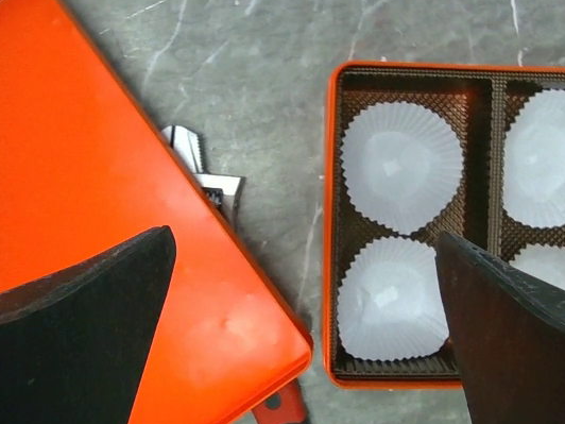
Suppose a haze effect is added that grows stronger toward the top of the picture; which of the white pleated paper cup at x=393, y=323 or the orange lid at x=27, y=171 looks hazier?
The orange lid
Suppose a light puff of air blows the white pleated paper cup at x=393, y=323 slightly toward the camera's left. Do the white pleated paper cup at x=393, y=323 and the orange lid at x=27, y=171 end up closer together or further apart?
Closer together
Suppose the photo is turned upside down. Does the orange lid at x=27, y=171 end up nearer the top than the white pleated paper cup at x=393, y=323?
No
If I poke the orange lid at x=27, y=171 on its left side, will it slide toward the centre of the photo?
Yes
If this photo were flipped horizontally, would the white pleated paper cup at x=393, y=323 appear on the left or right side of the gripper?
Left
